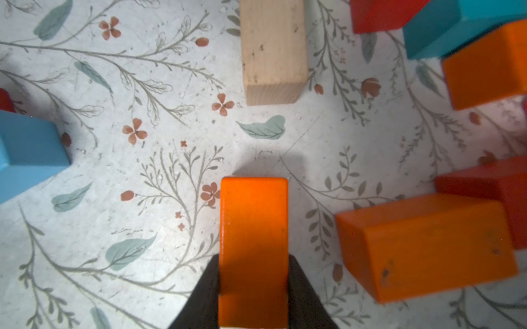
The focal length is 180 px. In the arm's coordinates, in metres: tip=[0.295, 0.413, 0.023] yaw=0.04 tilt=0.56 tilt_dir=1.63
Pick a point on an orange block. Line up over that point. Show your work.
Orange block: pixel (254, 227)
Where the gripper would land: (256, 266)
Offset right in the image ≈ -0.001 m
Offset up in the image ≈ 0.022 m
Image right, in the arm's axes = (cos(yaw), sin(yaw)) = (cos(0.04), sin(0.04)) = (0.999, 0.040)
Image up, in the arm's axes = (-sin(yaw), cos(yaw)) = (-0.040, 0.999)
Move = offset right × image right + offset up × image up = -0.001 × (0.999, 0.040) + 0.022 × (-0.040, 0.999) = (-0.002, 0.022) m
Target = tip + move = (0.295, 0.413) + (-0.002, 0.022) = (0.293, 0.435) m
Length of the move = √((-0.002)² + 0.022²) = 0.022 m
Lined up already (within 0.02 m)? 0.022 ≥ 0.02, so no
